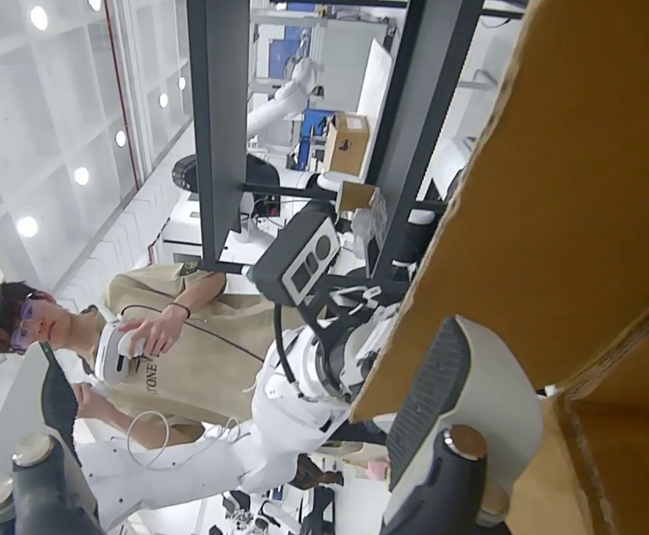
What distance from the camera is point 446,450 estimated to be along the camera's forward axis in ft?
0.24

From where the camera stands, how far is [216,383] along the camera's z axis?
0.84 metres

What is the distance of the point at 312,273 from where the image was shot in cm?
28.2

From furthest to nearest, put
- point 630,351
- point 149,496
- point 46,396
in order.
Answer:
point 149,496, point 630,351, point 46,396

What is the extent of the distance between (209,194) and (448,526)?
62.6cm

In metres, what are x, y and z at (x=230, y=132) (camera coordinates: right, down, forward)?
(-0.174, -0.243, 0.704)

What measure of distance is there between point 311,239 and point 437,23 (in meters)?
0.47

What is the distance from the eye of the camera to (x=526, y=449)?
80 millimetres

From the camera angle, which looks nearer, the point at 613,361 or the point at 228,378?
the point at 613,361

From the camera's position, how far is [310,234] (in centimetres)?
27.4

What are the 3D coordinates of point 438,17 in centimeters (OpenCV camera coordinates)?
(15.6, -34.1, 56.6)

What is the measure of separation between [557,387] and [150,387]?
83.4cm

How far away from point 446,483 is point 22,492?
0.08 m

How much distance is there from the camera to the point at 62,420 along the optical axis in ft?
0.27

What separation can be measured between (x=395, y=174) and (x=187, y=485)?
0.60 metres

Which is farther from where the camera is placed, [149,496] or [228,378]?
[228,378]

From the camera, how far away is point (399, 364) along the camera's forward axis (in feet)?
0.66

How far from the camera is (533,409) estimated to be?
8.3 cm

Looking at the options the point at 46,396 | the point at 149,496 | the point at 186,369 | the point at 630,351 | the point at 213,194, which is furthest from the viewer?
the point at 186,369

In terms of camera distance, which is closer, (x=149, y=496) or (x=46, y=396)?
(x=46, y=396)

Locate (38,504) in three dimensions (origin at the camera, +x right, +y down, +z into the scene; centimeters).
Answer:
(-5.1, 4.3, 5.6)

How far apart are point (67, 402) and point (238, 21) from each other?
2.463ft

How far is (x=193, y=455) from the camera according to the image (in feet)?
1.75
